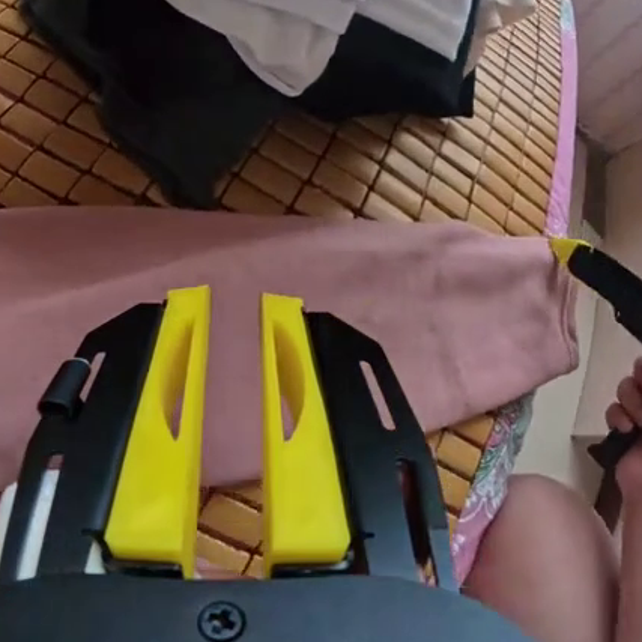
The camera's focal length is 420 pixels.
Query: how far away is the spot at x=157, y=62 from the camera in this shot
A rough figure will do. Tell me briefly.
Result: 21 cm, roughly.
Query: how far away is the spot at x=360, y=71 from the camera in this shot
A rough figure will do. Tell me briefly.
Result: 22 cm, roughly.
Query: how far away is the spot at x=421, y=26 from the camera in this shot
A rough figure will do. Tell me briefly.
Result: 21 cm, roughly.
Query: how far away is the spot at x=327, y=15 from the camera in this shot
A rough figure will do. Tell me briefly.
Result: 17 cm, roughly.
Query: how far away is the spot at x=504, y=307 from the camera in this shot
A rough figure will do. Tell me briefly.
Result: 33 cm, roughly.
Query: how far away is the spot at x=87, y=609 from the camera in this shot
A rough figure will do. Tell me briefly.
Result: 4 cm, roughly.
Query: Give me the depth of the spot at x=238, y=543. A rough figure will do. Answer in a sentence.
Result: Its depth is about 23 cm.
